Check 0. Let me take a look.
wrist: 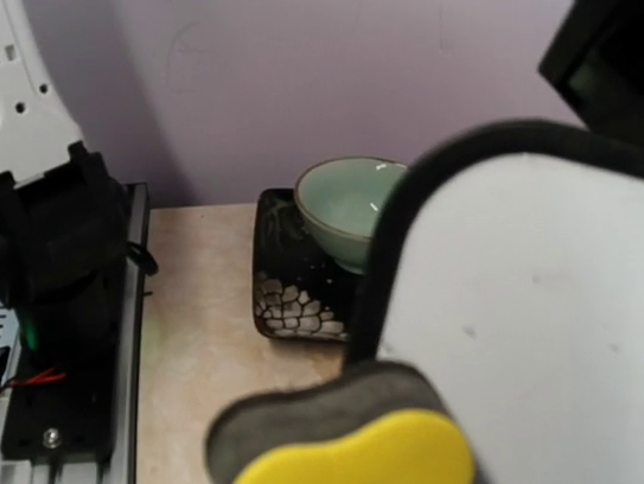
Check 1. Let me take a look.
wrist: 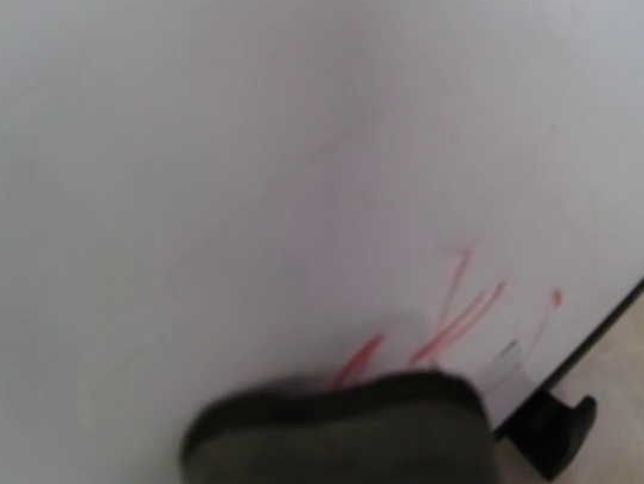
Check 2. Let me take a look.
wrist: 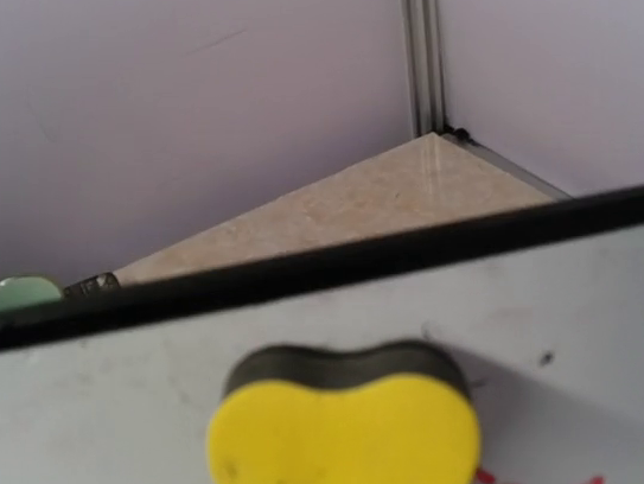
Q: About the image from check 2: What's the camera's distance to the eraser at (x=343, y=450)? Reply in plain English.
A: The depth is 0.078 m.
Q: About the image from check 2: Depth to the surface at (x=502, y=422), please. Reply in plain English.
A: It's roughly 0.099 m from the lens.
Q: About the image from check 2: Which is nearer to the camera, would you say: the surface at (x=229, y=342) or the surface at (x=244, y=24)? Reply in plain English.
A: The surface at (x=229, y=342) is in front.
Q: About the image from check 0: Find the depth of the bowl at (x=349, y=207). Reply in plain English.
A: The depth is 0.504 m.
